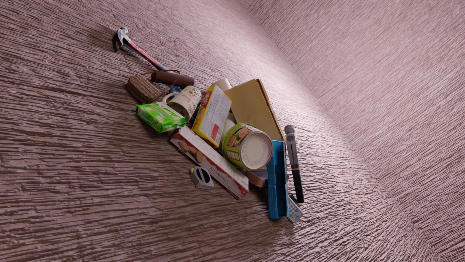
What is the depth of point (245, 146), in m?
0.968
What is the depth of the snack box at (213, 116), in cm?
105.8
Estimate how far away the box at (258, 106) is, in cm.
118.8
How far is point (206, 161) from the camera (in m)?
0.946
